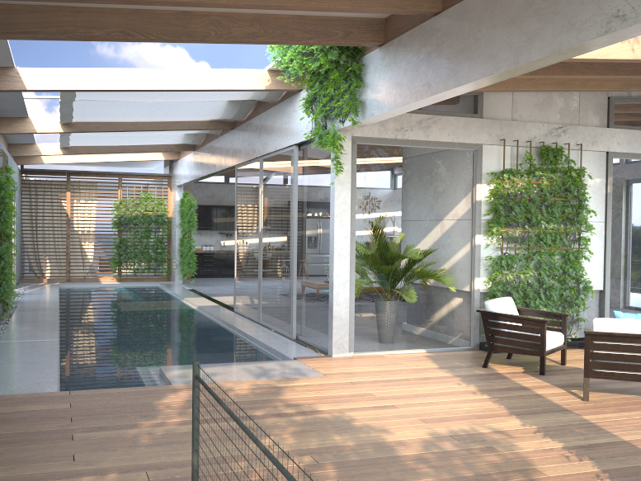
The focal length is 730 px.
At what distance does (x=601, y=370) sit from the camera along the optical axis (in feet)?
21.8

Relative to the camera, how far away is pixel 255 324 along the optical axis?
11.9 metres

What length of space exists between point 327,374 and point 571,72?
430cm

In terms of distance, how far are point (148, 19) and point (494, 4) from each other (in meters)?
3.10

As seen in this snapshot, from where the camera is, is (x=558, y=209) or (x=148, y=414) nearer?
(x=148, y=414)

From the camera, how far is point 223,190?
933 inches

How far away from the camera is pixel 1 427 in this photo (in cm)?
548

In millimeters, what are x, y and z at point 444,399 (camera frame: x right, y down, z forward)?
(1119, 1439, 6597)

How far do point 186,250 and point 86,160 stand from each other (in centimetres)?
355

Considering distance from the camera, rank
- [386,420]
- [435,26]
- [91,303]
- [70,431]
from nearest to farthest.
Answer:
1. [70,431]
2. [386,420]
3. [435,26]
4. [91,303]

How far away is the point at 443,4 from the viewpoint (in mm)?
6321

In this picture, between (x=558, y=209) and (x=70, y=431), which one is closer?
(x=70, y=431)

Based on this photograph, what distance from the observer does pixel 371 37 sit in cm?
740

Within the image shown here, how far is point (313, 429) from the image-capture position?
555cm

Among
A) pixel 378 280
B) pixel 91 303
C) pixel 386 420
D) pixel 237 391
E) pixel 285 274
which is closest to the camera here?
pixel 386 420

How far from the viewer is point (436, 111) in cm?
918

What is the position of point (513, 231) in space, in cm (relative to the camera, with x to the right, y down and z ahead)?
(249, -12, 944)

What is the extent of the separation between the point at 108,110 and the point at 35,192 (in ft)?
33.3

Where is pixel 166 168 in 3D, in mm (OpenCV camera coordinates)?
(-4501, -2093, 21369)

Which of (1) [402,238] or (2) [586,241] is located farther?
(2) [586,241]

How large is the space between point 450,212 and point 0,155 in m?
7.79

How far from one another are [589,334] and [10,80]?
23.0 feet

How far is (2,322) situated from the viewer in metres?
11.7
